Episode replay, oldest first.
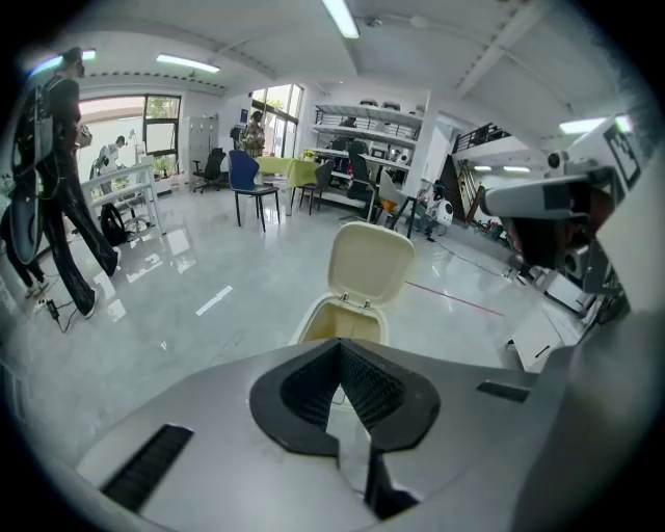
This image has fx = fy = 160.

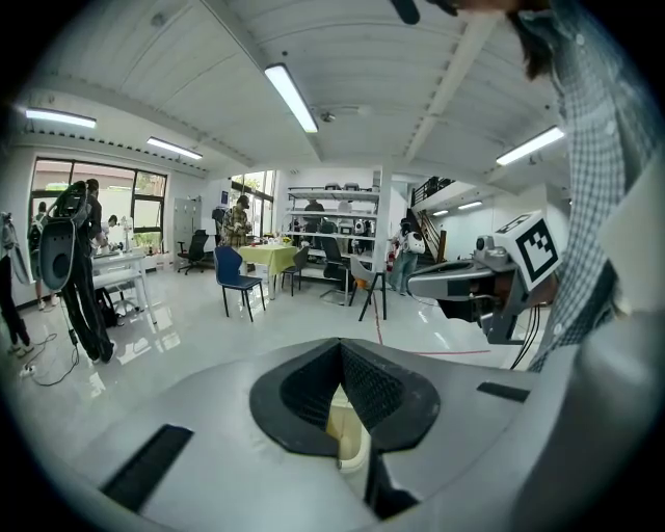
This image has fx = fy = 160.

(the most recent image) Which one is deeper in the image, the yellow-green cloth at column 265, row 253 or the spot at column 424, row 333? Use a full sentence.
Given the spot at column 424, row 333 and the yellow-green cloth at column 265, row 253, the farther one from the lens is the yellow-green cloth at column 265, row 253.
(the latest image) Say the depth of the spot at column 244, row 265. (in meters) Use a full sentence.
The spot at column 244, row 265 sits 2.27m from the camera.
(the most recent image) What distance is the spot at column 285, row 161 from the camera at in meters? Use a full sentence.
The depth at the spot at column 285, row 161 is 3.32m.
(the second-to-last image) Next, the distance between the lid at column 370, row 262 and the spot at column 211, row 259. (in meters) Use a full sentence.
The Euclidean distance from the lid at column 370, row 262 to the spot at column 211, row 259 measures 1.29m.
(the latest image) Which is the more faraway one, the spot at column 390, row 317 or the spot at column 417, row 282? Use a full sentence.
Comparing the spot at column 417, row 282 and the spot at column 390, row 317, the more distant object is the spot at column 390, row 317.
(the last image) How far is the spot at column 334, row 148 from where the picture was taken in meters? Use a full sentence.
The spot at column 334, row 148 appears at a camera distance of 2.82m.
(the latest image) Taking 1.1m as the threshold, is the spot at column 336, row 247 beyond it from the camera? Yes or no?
Yes
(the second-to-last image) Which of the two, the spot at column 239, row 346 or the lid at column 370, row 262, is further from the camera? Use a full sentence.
Of the spot at column 239, row 346 and the lid at column 370, row 262, the camera is farther from the spot at column 239, row 346.
